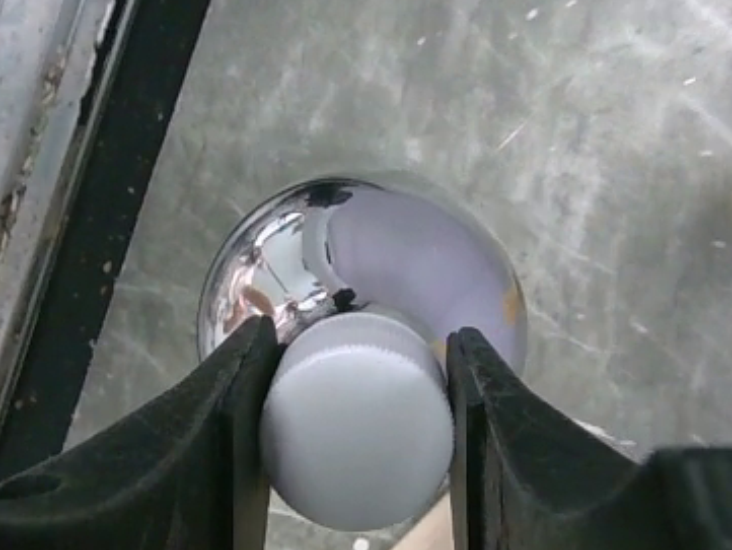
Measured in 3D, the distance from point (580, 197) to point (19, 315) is 23.6 cm.
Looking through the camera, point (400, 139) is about 31.4 cm away.
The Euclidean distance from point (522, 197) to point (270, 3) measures 12.4 cm.
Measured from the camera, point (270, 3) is 30.4 cm away.
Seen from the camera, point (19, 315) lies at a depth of 33.6 cm.
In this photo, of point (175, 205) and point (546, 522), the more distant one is point (175, 205).
